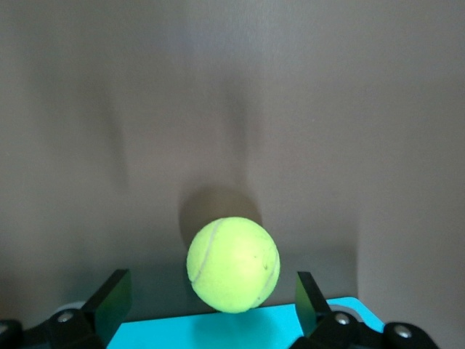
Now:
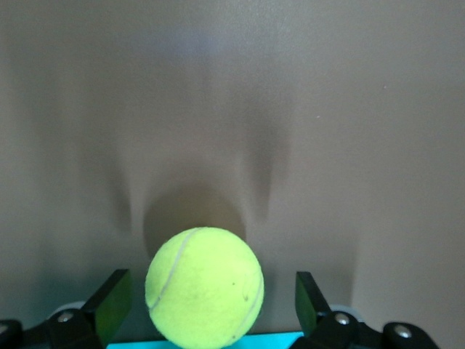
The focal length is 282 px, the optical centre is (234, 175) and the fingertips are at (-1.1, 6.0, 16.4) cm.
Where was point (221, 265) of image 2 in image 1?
[245, 243]
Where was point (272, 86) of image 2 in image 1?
[269, 91]
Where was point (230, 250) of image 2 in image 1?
[250, 232]
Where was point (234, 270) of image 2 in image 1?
[254, 247]
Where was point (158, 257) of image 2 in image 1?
[195, 241]
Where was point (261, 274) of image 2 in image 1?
[276, 250]
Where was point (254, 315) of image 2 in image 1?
[274, 281]
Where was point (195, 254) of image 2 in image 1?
[223, 237]
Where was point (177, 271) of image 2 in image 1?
[211, 251]
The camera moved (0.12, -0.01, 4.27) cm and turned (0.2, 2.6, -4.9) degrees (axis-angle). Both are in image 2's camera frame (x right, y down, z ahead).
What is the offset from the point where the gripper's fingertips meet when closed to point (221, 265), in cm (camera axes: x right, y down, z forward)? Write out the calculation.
Match in image 1: (245, 243)
Lens distortion: small
With the camera's turn undone = (245, 243) rotated by (-0.2, -2.6, 4.9) degrees = (226, 244)
Disparity in y = 244 - 265 = -21 px
Pixels from centre = 244 - 175 = 69 px
Depth = (focal length * move down - pixels from centre * move ahead) / disparity = (282 * (-0.01) - 69 * 4.27) / (-21) = (-2.82 - 294.63) / (-21) = -297.45 / (-21) = 14.2 cm
Right of the camera = (x - centre x) * depth / focal length = (221 - 234) * 14.2 / 282 = -0.7 cm
Down from the camera = (y - centre y) * depth / focal length = (265 - 175) * 14.2 / 282 = 4.5 cm
Offset = (right, down, depth) - fingertips = (-0.7, 4.5, 14.2) - (-1.1, 6.0, 16.4) = (0.4, -1.5, -2.2) cm
Between the fingers? maybe
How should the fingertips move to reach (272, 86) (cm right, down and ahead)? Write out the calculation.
Match in image 1: (269, 91)
Lens distortion: small
With the camera's turn undone = (269, 91) rotated by (-0.2, -2.6, 4.9) degrees = (263, 95)
Disparity in x = 263 - 272 = -9 px, too small to triangulate
Depth by eye: about 17.7 cm
Right of the camera = (x - centre x) * depth / focal length = (272 - 234) * 17.7 / 282 = 2.4 cm
Down from the camera = (y - centre y) * depth / focal length = (86 - 175) * 17.7 / 282 = -5.6 cm
Offset = (right, down, depth) - fingertips = (2.4, -5.6, 17.7) - (-1.1, 6.0, 16.4) = (3.5, -11.6, 1.3) cm
Between the fingers? no
